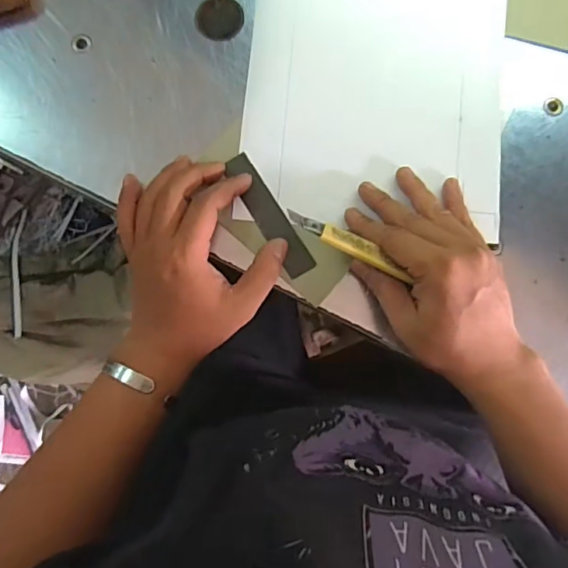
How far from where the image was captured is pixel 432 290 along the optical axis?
362 millimetres

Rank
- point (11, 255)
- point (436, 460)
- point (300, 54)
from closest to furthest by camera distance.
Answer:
point (436, 460) → point (300, 54) → point (11, 255)

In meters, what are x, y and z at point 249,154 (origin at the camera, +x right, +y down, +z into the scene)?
(-0.029, -0.107, 0.419)

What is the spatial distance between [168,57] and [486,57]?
0.273 meters

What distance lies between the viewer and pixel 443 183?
42.6 centimetres

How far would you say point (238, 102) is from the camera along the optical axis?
1.389 ft

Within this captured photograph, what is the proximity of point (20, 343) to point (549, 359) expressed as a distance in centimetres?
86.2

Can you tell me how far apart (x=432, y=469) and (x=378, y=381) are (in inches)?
12.54

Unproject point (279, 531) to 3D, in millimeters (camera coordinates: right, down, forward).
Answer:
(-2, 103, 227)

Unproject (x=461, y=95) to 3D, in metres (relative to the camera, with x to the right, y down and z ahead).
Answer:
(0.151, -0.161, 0.434)

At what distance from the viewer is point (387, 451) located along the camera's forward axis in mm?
317

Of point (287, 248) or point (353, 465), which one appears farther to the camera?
point (287, 248)

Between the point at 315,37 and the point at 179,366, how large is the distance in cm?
29.2

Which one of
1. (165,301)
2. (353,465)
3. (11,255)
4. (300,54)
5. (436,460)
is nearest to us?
(353,465)

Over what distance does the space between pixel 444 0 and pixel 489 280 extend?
25.2 centimetres

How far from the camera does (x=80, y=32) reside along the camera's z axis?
16.39 inches

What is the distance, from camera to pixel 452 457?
1.126ft

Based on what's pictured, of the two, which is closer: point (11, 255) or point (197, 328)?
point (197, 328)

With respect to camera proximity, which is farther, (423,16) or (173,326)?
(423,16)

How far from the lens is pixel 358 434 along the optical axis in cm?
33.5

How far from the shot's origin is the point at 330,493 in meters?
0.263

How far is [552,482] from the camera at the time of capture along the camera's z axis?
353 mm

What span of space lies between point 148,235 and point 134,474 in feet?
0.553
